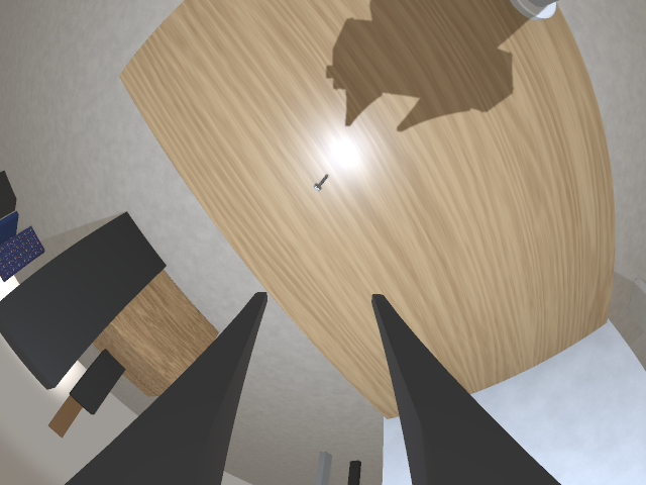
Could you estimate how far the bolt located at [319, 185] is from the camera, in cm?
Around 39.8 cm
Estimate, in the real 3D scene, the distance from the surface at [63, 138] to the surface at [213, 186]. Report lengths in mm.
Around 1702 mm
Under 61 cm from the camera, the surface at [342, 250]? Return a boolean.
True
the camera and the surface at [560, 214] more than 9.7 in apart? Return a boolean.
True
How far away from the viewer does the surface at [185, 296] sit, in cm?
Around 144.8 cm
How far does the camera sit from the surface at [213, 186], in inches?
Around 16.9 in
